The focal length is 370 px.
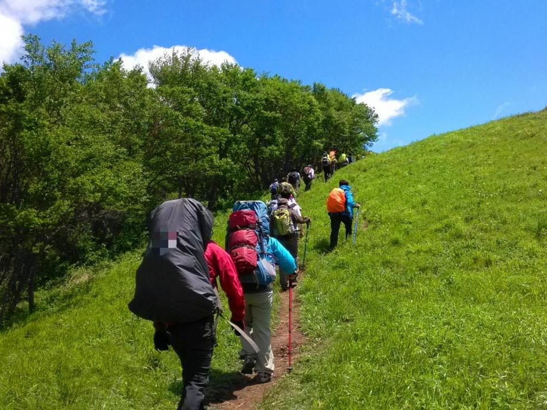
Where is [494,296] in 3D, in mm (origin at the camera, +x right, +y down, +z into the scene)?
(3534, 1458, 5845)

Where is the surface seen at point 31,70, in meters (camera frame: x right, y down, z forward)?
(-8.69, -4.83, 13.91)

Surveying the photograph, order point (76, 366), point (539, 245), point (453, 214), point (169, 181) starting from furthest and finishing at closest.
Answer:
point (169, 181) > point (453, 214) > point (539, 245) > point (76, 366)

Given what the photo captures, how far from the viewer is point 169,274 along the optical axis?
2.98 metres

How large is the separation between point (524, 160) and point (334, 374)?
49.9 feet

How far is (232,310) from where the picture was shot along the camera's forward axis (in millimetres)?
3919

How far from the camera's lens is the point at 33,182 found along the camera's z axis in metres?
13.2

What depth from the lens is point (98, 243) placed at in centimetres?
2282

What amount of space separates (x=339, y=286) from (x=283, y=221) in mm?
1775

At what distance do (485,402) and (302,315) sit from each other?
3699 mm

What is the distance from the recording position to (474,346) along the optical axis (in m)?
4.29

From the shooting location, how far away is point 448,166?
55.7 ft

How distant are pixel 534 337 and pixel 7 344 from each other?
9047mm

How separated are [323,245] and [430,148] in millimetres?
13762

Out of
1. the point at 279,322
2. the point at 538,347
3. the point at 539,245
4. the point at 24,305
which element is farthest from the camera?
the point at 24,305

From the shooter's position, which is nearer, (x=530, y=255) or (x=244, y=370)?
(x=244, y=370)

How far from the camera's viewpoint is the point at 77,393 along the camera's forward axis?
4.29 metres

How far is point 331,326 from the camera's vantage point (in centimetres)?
597

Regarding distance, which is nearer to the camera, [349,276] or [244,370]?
[244,370]

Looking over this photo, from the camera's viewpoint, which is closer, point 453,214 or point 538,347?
point 538,347

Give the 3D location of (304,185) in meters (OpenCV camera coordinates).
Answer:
(2.02, -1.28, 24.06)

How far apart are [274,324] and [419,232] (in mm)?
5540

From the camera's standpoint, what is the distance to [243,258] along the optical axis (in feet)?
14.0
